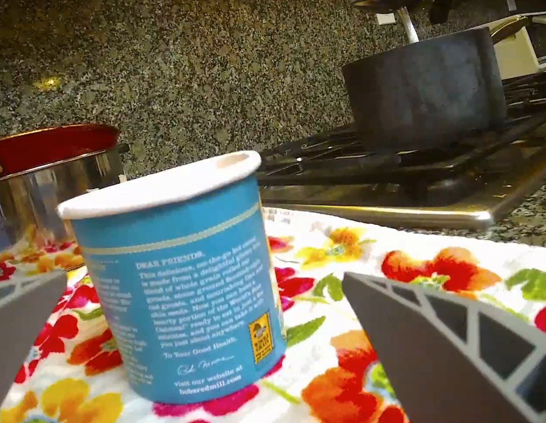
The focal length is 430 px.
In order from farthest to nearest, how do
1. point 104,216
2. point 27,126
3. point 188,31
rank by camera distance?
point 188,31
point 27,126
point 104,216

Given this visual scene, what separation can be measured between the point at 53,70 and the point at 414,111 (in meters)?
0.54

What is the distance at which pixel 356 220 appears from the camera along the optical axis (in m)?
0.34

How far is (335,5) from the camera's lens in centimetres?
97.2

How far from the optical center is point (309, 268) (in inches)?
10.59

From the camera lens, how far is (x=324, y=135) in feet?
2.73

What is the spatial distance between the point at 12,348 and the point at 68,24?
0.68 meters

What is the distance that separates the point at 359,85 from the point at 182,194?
343mm

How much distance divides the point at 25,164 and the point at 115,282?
0.26 metres

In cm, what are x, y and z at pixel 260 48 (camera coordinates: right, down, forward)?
(-1.7, -33.2, 84.7)

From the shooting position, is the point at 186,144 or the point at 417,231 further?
the point at 186,144

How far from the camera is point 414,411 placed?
9.0 centimetres

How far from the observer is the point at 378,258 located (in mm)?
249

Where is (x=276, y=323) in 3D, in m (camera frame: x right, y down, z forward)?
(0.003, 0.046, 0.175)

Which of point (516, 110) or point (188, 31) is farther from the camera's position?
point (188, 31)

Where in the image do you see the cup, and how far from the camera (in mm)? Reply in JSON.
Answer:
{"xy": [183, 274], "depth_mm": 145}

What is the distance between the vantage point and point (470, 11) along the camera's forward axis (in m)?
1.32

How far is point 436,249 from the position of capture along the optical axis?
0.784ft
